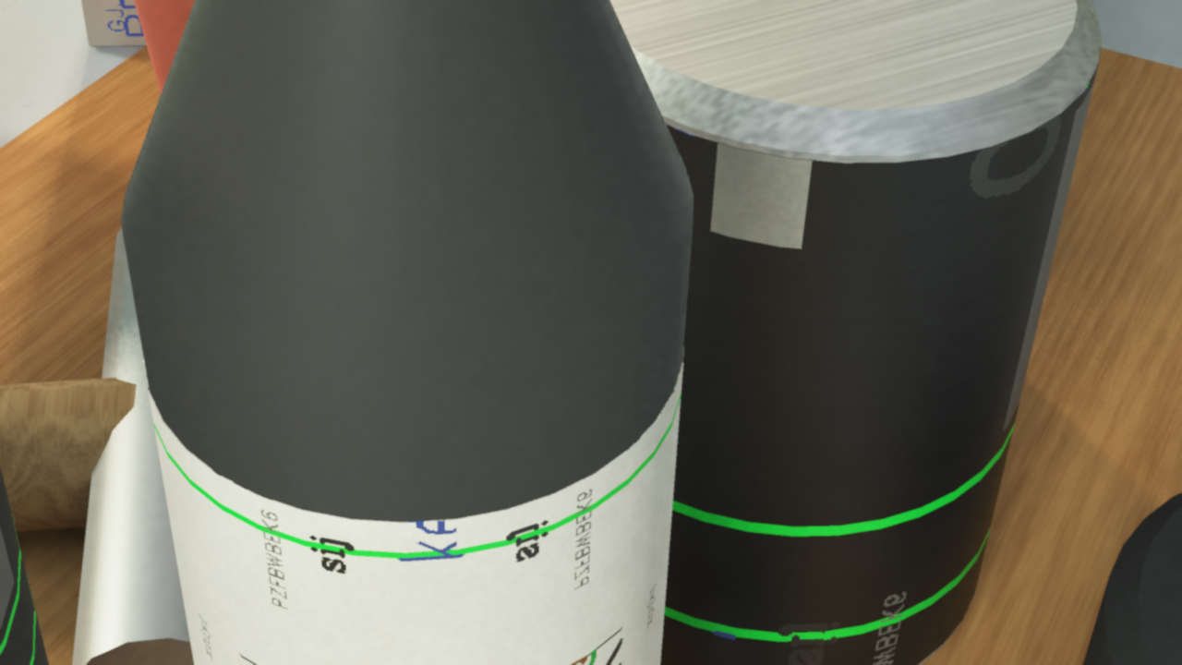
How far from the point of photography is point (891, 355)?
0.788ft

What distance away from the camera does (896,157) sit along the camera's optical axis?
22.0cm

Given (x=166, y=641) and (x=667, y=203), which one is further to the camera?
(x=166, y=641)

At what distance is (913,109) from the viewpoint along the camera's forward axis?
0.221m

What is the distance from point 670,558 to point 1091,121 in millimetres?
204

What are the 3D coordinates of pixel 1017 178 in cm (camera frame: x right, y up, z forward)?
(5.4, 1.9, 23.0)

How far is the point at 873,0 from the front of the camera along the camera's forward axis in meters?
0.241

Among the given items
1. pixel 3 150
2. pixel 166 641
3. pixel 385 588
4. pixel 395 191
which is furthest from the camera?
pixel 3 150

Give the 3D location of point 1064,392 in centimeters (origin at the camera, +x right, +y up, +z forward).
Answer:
(9.0, -1.2, 34.9)

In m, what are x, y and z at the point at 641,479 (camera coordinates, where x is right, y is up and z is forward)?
(0.005, -0.015, 0.185)

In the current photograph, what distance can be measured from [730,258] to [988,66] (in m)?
0.040

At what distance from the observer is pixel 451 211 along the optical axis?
15.6 cm

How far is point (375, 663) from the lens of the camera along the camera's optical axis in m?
0.183

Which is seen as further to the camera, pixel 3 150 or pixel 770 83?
pixel 3 150

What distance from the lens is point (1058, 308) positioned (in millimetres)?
369

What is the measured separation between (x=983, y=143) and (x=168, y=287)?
10.5 cm

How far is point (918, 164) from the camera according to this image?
221 mm

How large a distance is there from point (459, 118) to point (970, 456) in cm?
13.2

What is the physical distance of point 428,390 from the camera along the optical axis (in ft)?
0.527

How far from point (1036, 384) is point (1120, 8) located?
156 mm

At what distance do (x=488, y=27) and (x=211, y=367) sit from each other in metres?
0.040

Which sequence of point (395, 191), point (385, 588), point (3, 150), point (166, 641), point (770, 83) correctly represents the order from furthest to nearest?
point (3, 150) > point (166, 641) > point (770, 83) > point (385, 588) > point (395, 191)

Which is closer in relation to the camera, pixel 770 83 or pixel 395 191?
pixel 395 191
